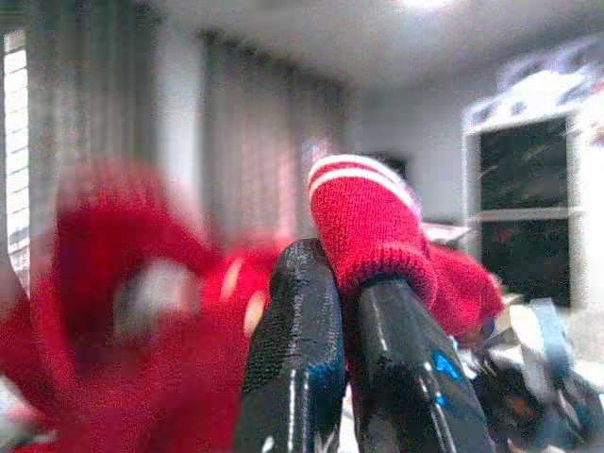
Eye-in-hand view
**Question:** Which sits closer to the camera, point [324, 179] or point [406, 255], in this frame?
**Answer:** Point [406, 255].

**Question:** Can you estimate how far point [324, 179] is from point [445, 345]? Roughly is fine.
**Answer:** Roughly 5 centimeters.

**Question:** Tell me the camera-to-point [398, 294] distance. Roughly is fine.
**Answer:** Roughly 7 centimeters.

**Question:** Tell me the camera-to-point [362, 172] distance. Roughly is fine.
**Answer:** Roughly 10 centimeters.

